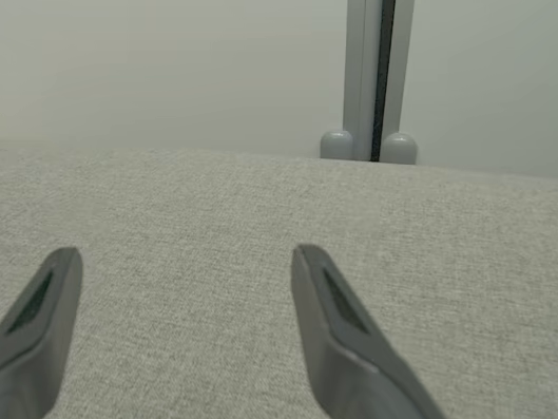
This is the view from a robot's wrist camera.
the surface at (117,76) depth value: 69.3 centimeters
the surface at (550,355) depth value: 18.5 centimeters
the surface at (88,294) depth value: 20.3 centimeters
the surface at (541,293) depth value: 21.2 centimeters
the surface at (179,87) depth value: 68.0 centimeters
